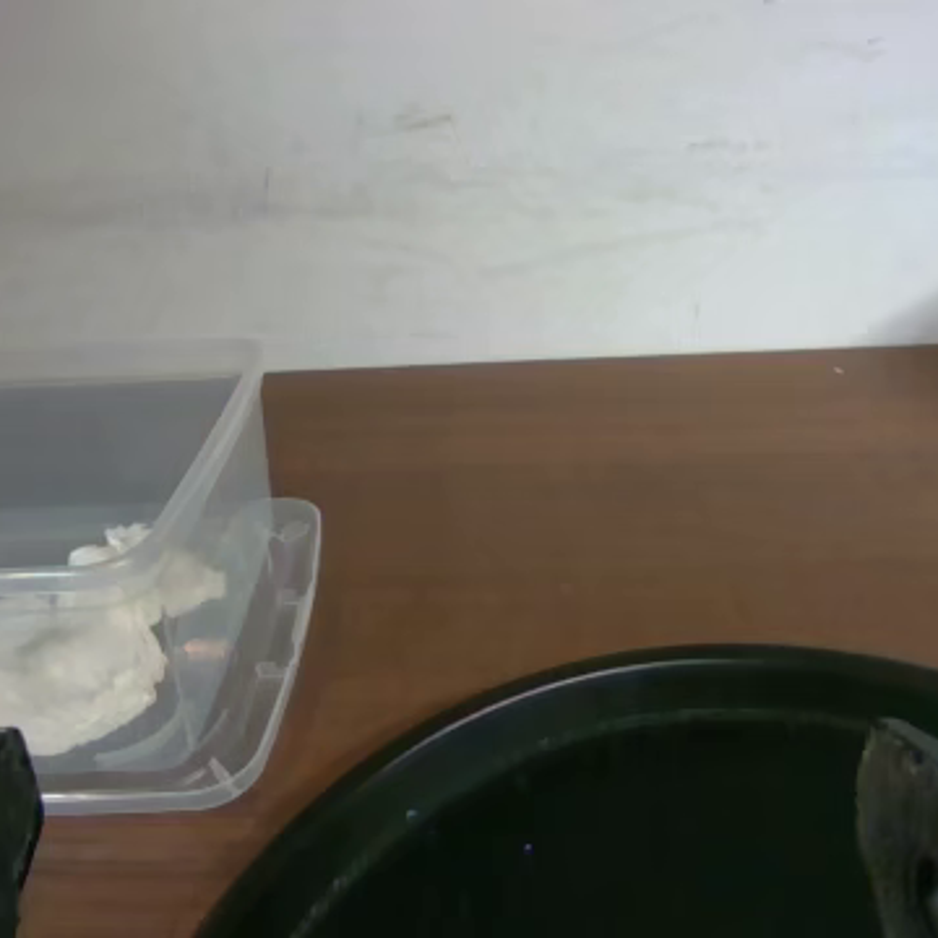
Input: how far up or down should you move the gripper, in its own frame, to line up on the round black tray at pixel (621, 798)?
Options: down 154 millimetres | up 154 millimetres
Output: down 154 millimetres
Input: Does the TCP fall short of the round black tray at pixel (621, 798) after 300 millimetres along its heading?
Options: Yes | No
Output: No
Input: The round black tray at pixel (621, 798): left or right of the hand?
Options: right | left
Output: right
